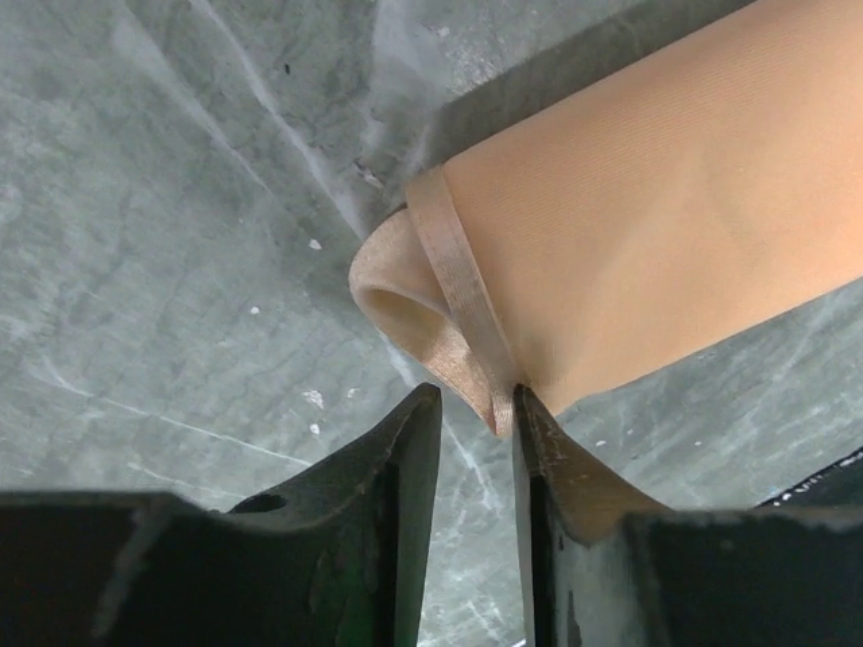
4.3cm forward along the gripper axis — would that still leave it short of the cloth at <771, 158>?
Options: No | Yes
No

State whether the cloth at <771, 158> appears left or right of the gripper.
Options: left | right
right

